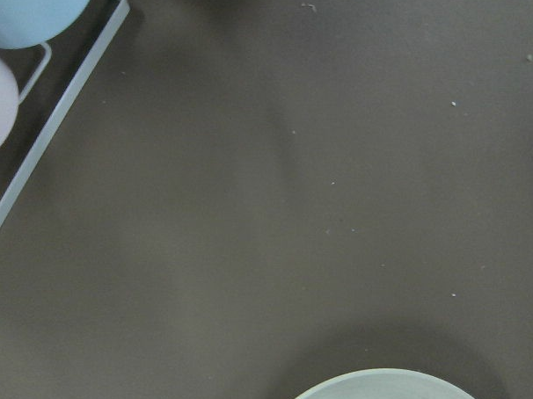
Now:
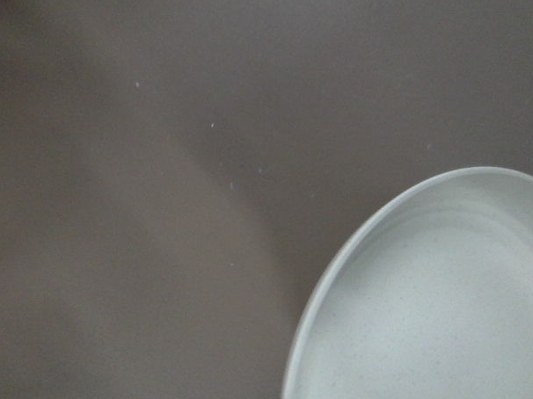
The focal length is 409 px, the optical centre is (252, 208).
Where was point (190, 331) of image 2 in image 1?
[241, 328]
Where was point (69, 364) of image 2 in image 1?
[145, 313]
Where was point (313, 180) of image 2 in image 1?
[376, 256]
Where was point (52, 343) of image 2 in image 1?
[140, 293]
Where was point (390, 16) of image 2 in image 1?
[480, 161]
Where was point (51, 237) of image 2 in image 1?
[173, 217]
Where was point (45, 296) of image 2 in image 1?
[150, 257]
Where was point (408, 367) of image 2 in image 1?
out of view
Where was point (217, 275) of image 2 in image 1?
[278, 296]
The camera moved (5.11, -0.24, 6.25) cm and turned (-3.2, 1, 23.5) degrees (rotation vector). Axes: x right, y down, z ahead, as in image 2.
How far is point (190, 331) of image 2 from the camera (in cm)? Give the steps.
Match in image 1: (241, 328)
Lens distortion: small
Corrected for the turn = (241, 328) rotated by (3.2, -1, -23.5) degrees = (278, 300)
Shift in x = 278 - 190 = 88 px
Pixels from centre = 278 - 252 = 26 px
Depth = (focal length * move right - pixels from centre * move ahead) / shift = (409 * 5.11 - 26 * 6.25) / 88 = (2089.99 - 162.5) / 88 = 1927.49 / 88 = 21.9 cm
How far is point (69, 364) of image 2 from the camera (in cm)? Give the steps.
Match in image 1: (145, 313)
Lens distortion: small
Corrected for the turn = (145, 313) rotated by (3.2, -1, -23.5) degrees = (185, 325)
Shift in x = 185 - 69 = 116 px
Pixels from centre = 185 - 252 = -67 px
Depth = (focal length * move right - pixels from centre * move ahead) / shift = (409 * 5.11 - (-67) * 6.25) / 116 = (2089.99 - (-418.75)) / 116 = 2508.74 / 116 = 21.6 cm
